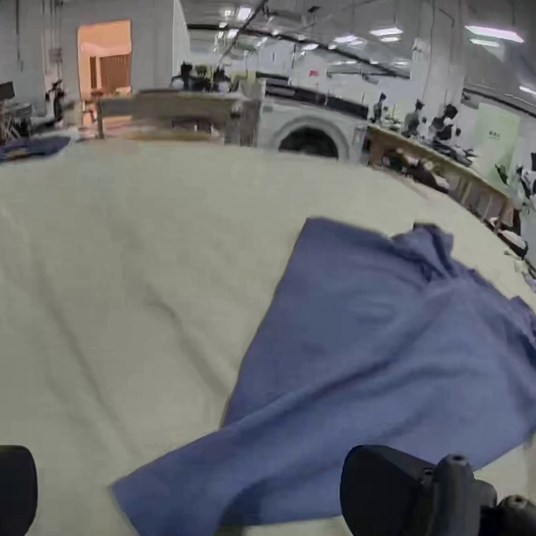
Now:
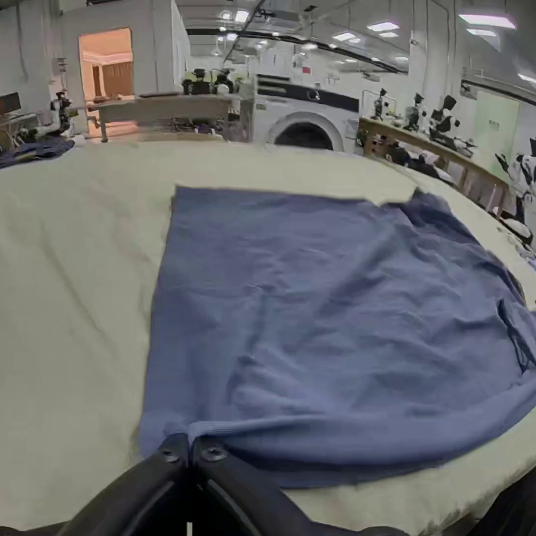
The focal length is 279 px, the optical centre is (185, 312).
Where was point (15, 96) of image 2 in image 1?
[9, 85]
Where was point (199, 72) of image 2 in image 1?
[200, 68]
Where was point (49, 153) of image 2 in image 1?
[42, 152]
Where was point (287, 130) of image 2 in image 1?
[292, 134]
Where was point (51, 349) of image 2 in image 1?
[54, 445]
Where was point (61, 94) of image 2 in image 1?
[57, 85]
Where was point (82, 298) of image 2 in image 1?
[87, 369]
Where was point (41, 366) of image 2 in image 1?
[44, 468]
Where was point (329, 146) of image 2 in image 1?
[334, 153]
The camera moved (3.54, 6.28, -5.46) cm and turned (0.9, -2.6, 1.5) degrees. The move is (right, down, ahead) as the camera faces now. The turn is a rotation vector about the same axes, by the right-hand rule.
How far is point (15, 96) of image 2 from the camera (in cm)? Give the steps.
Match in image 1: (9, 85)
Lens distortion: too large to triangulate
Depth ≈ 349.8 cm
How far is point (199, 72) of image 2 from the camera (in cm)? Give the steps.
Match in image 1: (200, 68)
Lens distortion: too large to triangulate
Depth ≈ 201.0 cm
